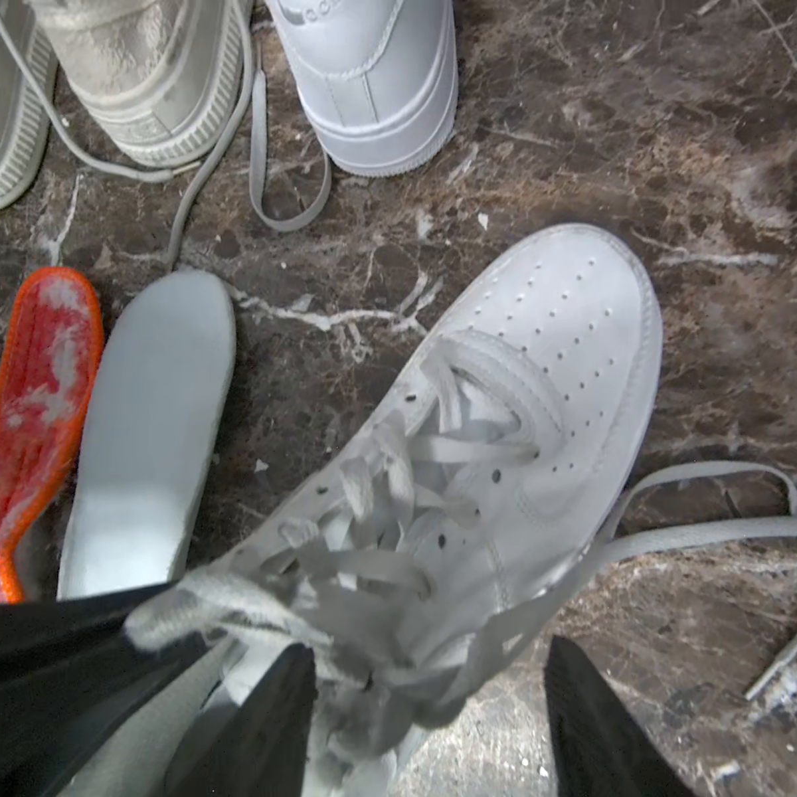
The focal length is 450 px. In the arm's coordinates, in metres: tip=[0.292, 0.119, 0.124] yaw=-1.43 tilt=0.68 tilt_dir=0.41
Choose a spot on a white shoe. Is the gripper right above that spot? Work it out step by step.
White shoe: at (152, 56)
Going straight down, the gripper lands at: (449, 624)
Gap right in the image ~ -0.150 m
Gap up in the image ~ 0.230 m
Image right, in the arm's axes = (cos(yaw), sin(yaw)) = (cos(-1.43), sin(-1.43)) = (0.140, -0.990)
Image up, in the arm's axes = (-sin(yaw), cos(yaw)) = (0.990, 0.140)
Move = gap right * image right + gap up * image up = -0.150 * (0.140, -0.990) + 0.230 * (0.990, 0.140) = (0.207, 0.181) m
Target = tip + move = (0.292, 0.119) + (0.207, 0.181) = (0.499, 0.300) m
Length of the move = sqrt(0.207**2 + 0.181**2) = 0.275 m
Lined up (within 0.02 m)? 0.275 >= 0.02, so no
